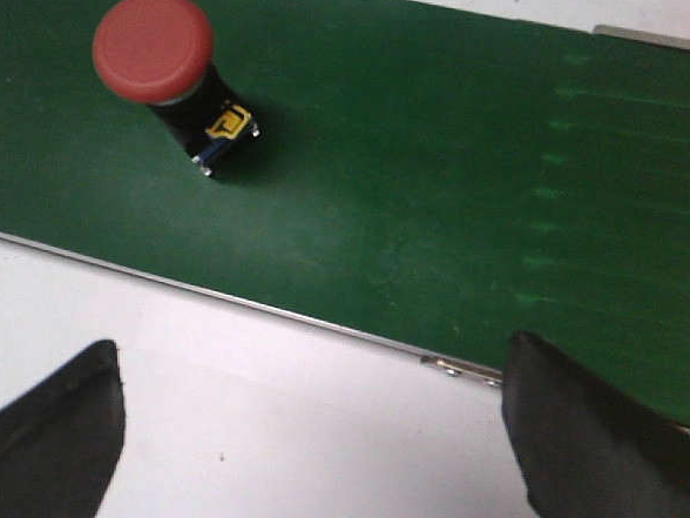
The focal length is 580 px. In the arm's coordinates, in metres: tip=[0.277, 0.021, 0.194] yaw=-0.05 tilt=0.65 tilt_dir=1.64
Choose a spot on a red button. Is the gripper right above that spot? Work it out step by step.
Red button: at (154, 39)
Spot straight below the gripper: (356, 386)
Error right in the image ≈ -0.050 m
Error up in the image ≈ 0.099 m
Image right, in the arm's axes = (cos(yaw), sin(yaw)) = (cos(-0.05), sin(-0.05)) = (0.999, -0.050)
Image up, in the arm's axes = (-sin(yaw), cos(yaw)) = (0.050, 0.999)
Move = error right · image right + error up · image up = -0.050 · (0.999, -0.050) + 0.099 · (0.050, 0.999) = (-0.045, 0.101) m
Target = tip + move = (0.277, 0.021) + (-0.045, 0.101) = (0.232, 0.122) m
Length of the move = √((-0.045)² + 0.101²) = 0.111 m
Lined up (within 0.02 m)? 0.111 ≥ 0.02, so no
